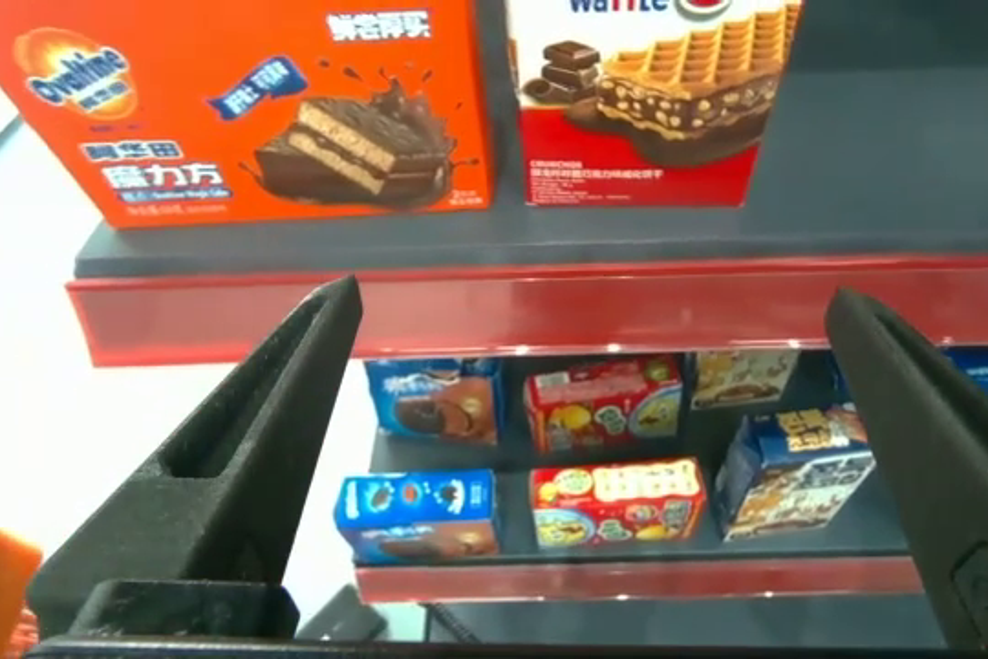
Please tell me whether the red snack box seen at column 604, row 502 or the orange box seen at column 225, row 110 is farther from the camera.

The red snack box is further.

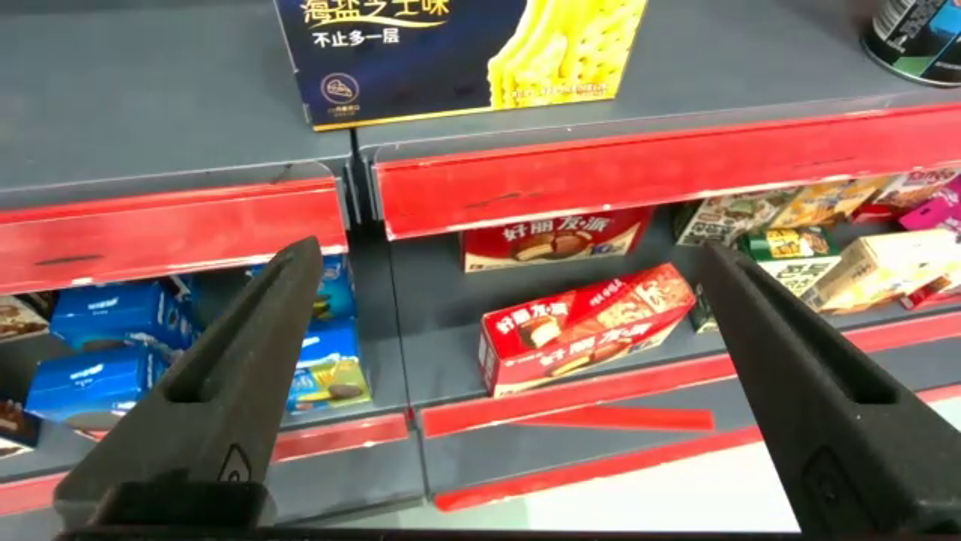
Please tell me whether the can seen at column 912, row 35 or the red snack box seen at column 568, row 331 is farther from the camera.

The red snack box is further.

